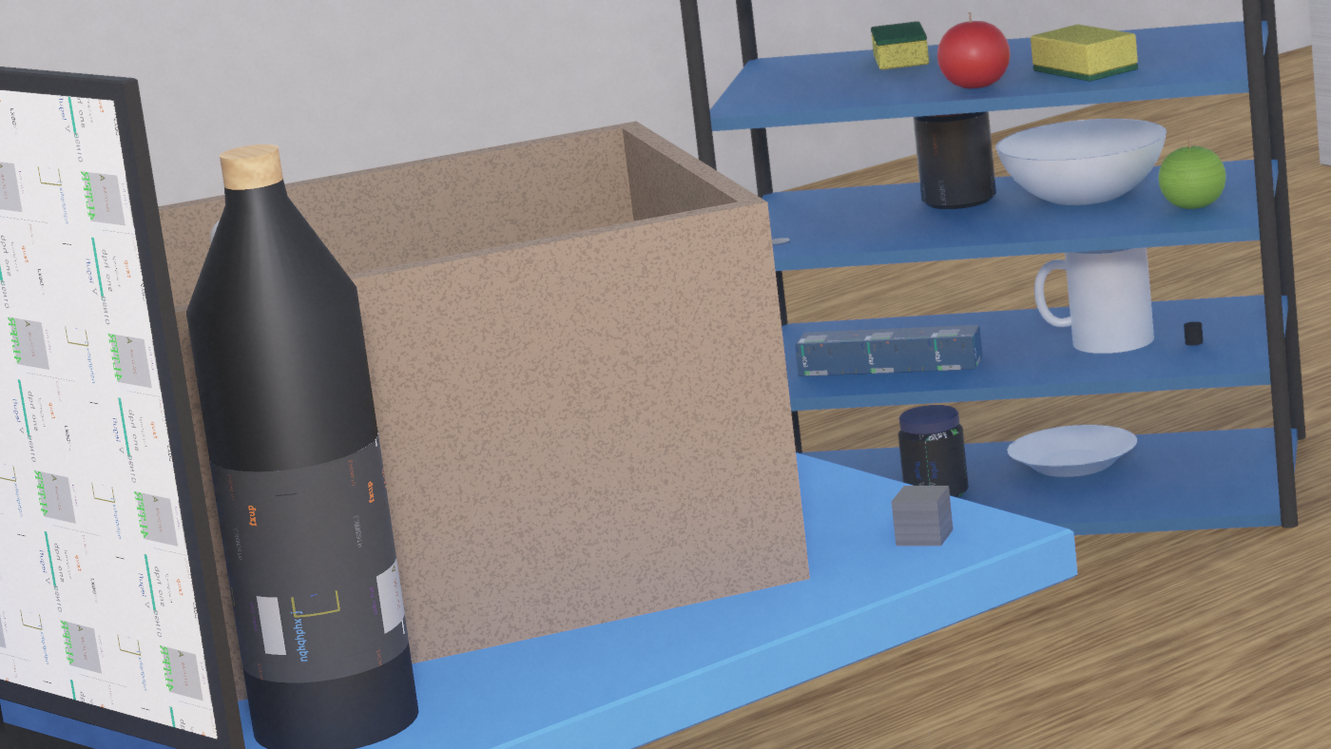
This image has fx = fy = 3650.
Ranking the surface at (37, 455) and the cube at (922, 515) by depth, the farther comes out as the cube at (922, 515).
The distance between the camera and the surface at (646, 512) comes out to seven feet.
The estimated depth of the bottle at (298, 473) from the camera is six feet.
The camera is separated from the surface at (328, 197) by seven feet.
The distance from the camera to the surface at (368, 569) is six feet.
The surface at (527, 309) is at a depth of six feet.
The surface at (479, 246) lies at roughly seven feet from the camera.
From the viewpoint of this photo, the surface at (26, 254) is five feet away.
